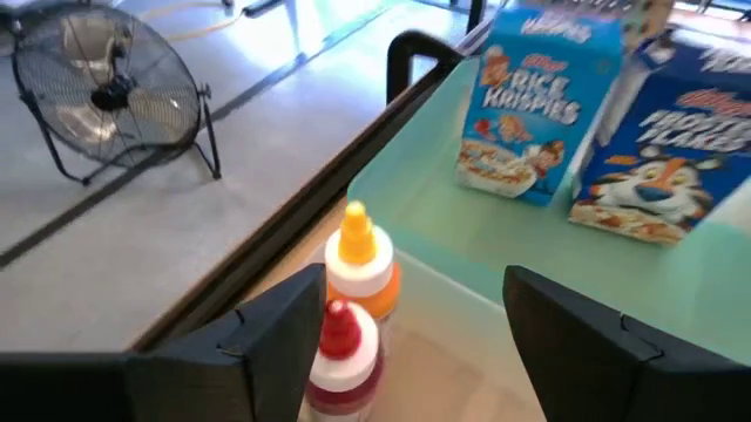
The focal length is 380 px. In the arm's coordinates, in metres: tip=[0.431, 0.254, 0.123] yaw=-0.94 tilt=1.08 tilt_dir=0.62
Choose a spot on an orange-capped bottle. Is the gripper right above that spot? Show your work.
Orange-capped bottle: pixel (357, 264)
Spot straight below the gripper: (396, 406)
Offset right in the picture ≈ -0.018 m
Offset up in the picture ≈ 0.023 m
Picture right, in the arm's axes = (cos(yaw), sin(yaw)) = (cos(-0.94), sin(-0.94)) = (0.590, -0.808)
Picture up, in the arm's axes = (-sin(yaw), cos(yaw)) = (0.808, 0.590)
Move = offset right × picture right + offset up × picture up = -0.018 × (0.590, -0.808) + 0.023 × (0.808, 0.590) = (0.008, 0.028) m
Goal = tip + move = (0.431, 0.254) + (0.008, 0.028) = (0.439, 0.282) m
Distance to move = √(0.008² + 0.028²) = 0.029 m
Lined up (within 0.02 m)? 0.029 ≥ 0.02, so no
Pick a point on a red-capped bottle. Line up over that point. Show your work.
Red-capped bottle: pixel (340, 351)
Spot straight below the gripper: (396, 406)
Offset right in the picture ≈ -0.023 m
Offset up in the picture ≈ -0.006 m, after correcting for the viewing angle (in raw pixels, the point is above the landing spot)
Picture right, in the arm's axes = (cos(yaw), sin(yaw)) = (cos(-0.94), sin(-0.94)) = (0.590, -0.808)
Picture up, in the arm's axes = (-sin(yaw), cos(yaw)) = (0.808, 0.590)
Move = offset right × picture right + offset up × picture up = -0.023 × (0.590, -0.808) + (-0.006) × (0.808, 0.590) = (-0.018, 0.015) m
Goal = tip + move = (0.431, 0.254) + (-0.018, 0.015) = (0.413, 0.269) m
Distance to move = √((-0.018)² + 0.015²) = 0.023 m
Lined up to begin with (within 0.02 m)? 0.023 ≥ 0.02, so no
